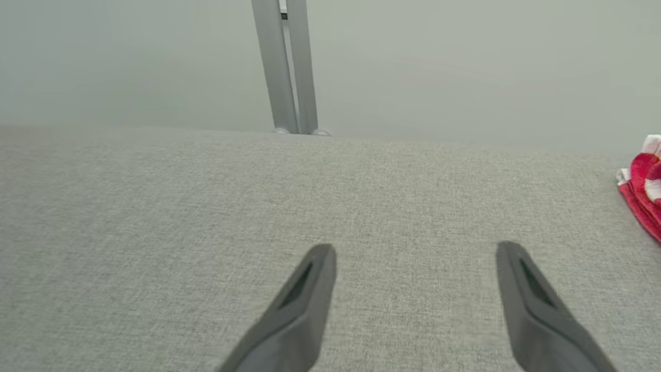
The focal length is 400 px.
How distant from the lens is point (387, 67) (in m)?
0.640

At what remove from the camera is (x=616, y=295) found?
0.191 meters

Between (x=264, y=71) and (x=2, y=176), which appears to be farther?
(x=264, y=71)

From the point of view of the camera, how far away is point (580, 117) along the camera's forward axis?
606 mm

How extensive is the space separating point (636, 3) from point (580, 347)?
65.5 cm

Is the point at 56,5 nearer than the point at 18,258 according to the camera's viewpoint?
No

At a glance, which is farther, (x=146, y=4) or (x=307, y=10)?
(x=146, y=4)

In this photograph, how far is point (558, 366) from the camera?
6.3 centimetres

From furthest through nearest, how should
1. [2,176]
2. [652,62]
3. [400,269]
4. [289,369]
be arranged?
[652,62]
[2,176]
[400,269]
[289,369]

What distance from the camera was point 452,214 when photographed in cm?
26.2

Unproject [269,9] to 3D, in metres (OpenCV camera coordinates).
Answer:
(-0.087, -0.260, 0.640)

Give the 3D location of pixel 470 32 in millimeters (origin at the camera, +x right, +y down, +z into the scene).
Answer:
(205, -227, 584)

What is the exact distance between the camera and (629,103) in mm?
577

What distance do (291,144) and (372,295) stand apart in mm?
211

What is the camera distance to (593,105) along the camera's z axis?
1.938 ft

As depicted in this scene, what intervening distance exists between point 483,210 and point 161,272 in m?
0.201

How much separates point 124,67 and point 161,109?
0.271 feet

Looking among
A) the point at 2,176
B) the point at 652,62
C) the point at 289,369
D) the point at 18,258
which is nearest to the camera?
the point at 289,369

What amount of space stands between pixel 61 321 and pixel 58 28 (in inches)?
26.76

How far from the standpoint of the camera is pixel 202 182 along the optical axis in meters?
0.315

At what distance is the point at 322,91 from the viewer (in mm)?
687

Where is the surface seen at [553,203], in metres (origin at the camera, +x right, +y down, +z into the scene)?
(0.160, 0.011, 0.269)

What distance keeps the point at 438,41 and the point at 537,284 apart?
1.918 feet
